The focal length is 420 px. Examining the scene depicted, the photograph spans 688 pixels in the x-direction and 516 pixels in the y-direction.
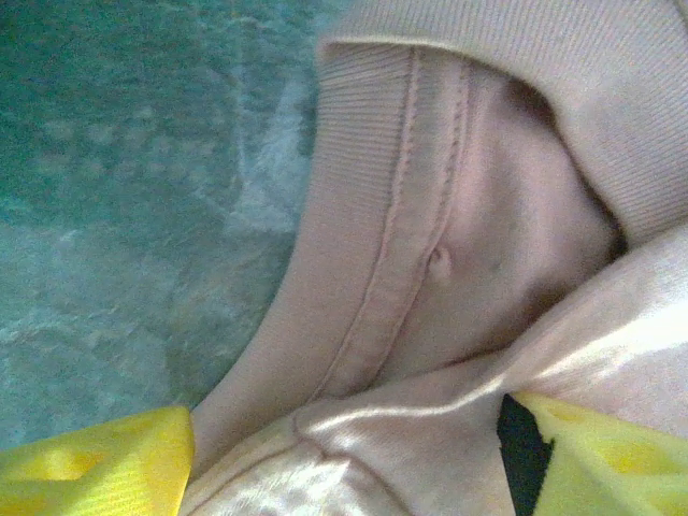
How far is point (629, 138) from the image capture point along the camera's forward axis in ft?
0.256

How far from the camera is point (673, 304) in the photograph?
82mm

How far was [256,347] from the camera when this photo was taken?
9.5 cm

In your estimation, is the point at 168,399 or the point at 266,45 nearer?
the point at 266,45

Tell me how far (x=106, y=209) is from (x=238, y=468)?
0.065m

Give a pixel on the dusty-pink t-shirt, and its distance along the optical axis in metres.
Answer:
(462, 237), 0.085 metres

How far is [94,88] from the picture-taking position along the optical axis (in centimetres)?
8.3

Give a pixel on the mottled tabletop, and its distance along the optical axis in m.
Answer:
(129,183), 0.088 m

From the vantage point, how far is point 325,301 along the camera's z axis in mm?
90

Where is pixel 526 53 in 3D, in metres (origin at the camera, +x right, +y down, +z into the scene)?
(0.033, -0.037, 0.075)

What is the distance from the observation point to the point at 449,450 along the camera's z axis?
97 mm

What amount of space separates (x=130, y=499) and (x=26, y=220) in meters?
0.064

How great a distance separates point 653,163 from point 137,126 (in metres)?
0.100

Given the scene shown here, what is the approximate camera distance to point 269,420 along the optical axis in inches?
3.91

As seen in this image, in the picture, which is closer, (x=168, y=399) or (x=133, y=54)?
(x=133, y=54)

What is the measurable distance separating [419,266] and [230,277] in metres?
0.041

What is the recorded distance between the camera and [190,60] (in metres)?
0.081

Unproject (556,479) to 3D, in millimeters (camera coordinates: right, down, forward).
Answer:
(35, 36, 68)
